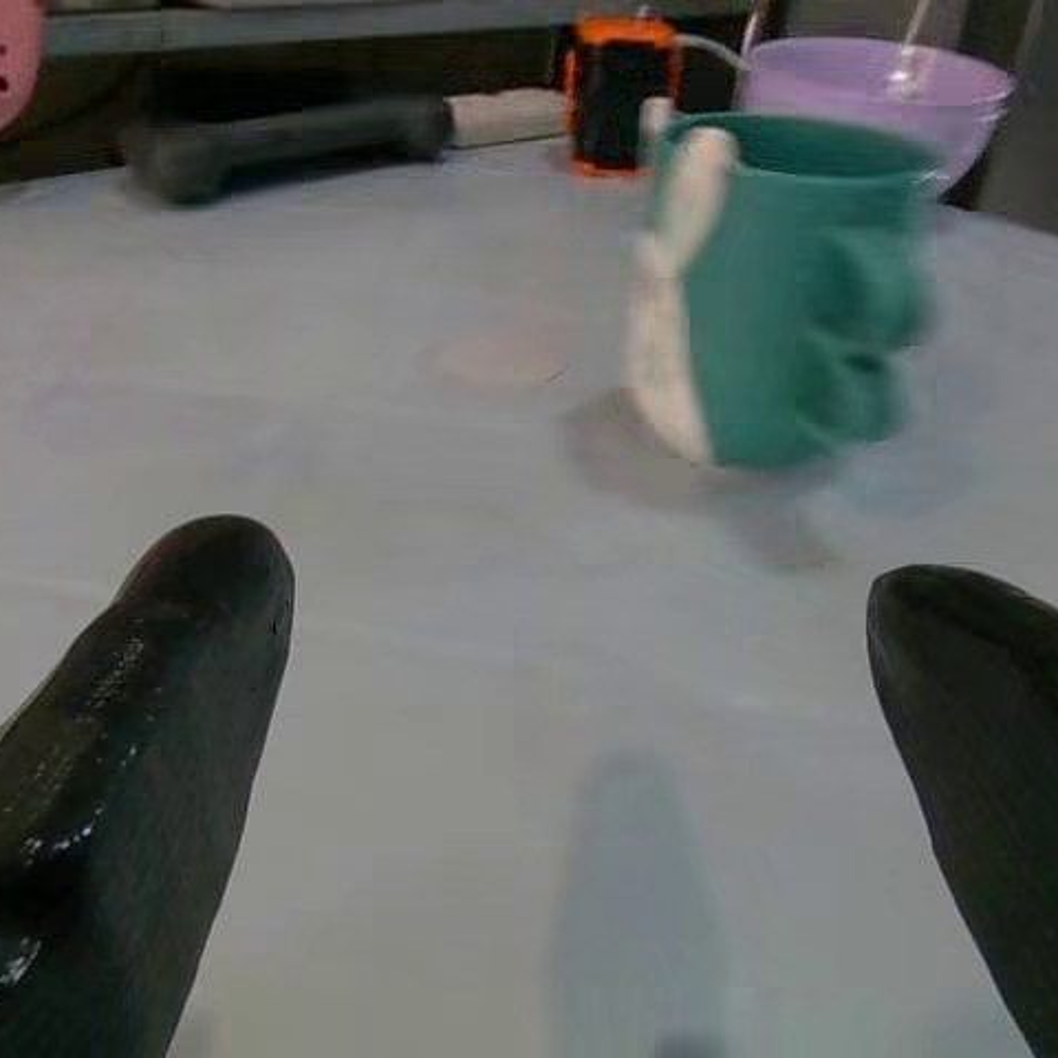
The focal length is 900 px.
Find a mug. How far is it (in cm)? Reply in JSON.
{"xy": [801, 289], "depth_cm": 23.8}
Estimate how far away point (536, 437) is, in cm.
30.1
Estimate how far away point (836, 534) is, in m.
0.259
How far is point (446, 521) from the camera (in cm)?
25.9
